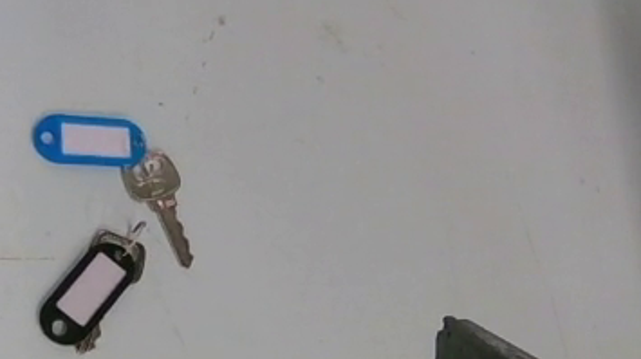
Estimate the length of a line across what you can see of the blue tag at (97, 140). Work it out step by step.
Physical span: about 4.8 cm
Edges: (32, 136), (144, 144)
Span in the image = sqrt((144 - 32)^2 + (144 - 136)^2) = 112 px
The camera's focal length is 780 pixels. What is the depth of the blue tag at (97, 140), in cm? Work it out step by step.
Distance = focal length * physical span / span in the image = 780 * 4.8 / 112 = 33.4 cm
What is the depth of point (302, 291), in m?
0.361
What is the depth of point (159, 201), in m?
0.343
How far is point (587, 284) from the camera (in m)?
0.438
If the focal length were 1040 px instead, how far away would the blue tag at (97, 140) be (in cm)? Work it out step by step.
Distance = focal length * physical span / span in the image = 1040 * 4.8 / 112 = 44.6 cm
